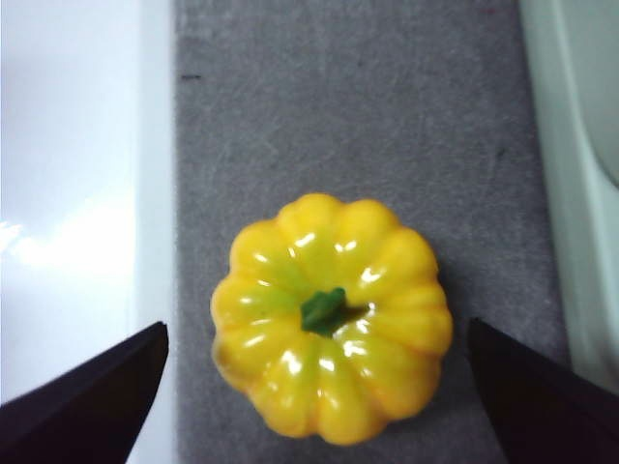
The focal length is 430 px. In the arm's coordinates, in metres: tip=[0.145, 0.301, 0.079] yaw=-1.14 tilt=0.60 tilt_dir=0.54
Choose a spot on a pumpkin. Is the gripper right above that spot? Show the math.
Pumpkin: pixel (331, 371)
Going straight down, the gripper lands at: (321, 335)
Gap right in the image ~ 0.002 m
Gap up in the image ~ -0.010 m
Image right, in the arm's axes = (cos(yaw), sin(yaw)) = (cos(-1.14), sin(-1.14)) = (0.418, -0.909)
Image up, in the arm's axes = (-sin(yaw), cos(yaw)) = (0.909, 0.418)
Move = gap right * image right + gap up * image up = 0.002 * (0.418, -0.909) + (-0.010) * (0.909, 0.418) = (-0.008, -0.006) m
New position = tip + move = (0.145, 0.301) + (-0.008, -0.006) = (0.137, 0.295) m
Length of the move = sqrt((-0.008)**2 + (-0.006)**2) = 0.010 m
Lined up (within 0.02 m)? 0.010 < 0.02, so yes
